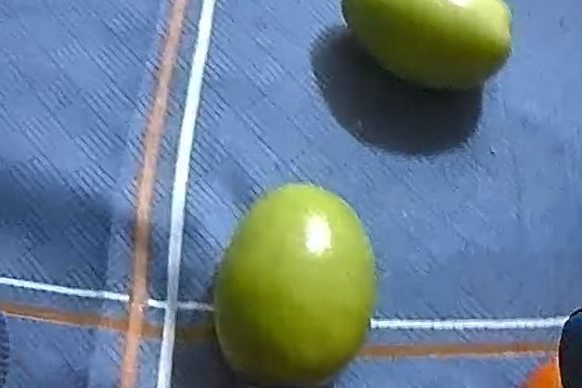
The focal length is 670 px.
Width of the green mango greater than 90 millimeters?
No.
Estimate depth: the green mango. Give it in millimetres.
143
